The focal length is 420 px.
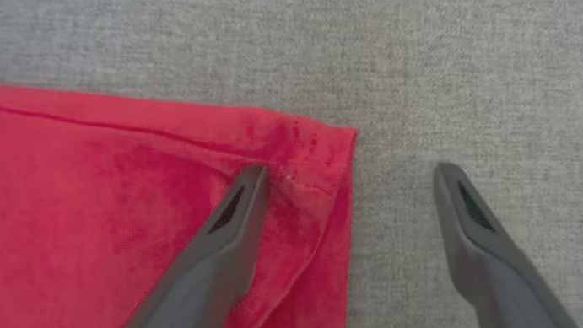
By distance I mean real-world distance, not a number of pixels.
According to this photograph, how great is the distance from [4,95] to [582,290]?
0.15 m

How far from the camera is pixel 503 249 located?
73 millimetres

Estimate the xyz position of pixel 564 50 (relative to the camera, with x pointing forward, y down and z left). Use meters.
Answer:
(0.106, -0.032, -0.078)

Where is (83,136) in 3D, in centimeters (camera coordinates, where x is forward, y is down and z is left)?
(10.7, -0.7, 4.9)

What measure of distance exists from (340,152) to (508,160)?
0.150 ft

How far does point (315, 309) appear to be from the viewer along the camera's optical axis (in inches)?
4.01

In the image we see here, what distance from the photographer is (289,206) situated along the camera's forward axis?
103 mm

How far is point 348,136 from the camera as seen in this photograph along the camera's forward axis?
0.10 meters

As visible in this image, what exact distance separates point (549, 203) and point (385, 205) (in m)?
0.04

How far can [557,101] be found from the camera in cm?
10.5

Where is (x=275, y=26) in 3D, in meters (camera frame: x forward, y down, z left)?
(0.110, -0.036, 0.004)

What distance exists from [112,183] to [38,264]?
2.4 centimetres

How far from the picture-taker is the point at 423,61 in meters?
0.11

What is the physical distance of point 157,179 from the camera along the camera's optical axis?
105 mm

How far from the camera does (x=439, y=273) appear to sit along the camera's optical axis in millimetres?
103

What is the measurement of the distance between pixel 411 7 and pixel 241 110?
54 millimetres

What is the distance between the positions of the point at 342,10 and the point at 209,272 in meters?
0.07

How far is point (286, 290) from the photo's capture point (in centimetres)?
10.2
